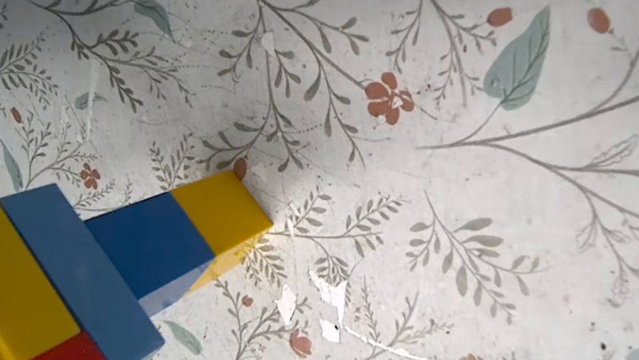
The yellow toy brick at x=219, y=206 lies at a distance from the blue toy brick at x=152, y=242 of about 3.7 centimeters.
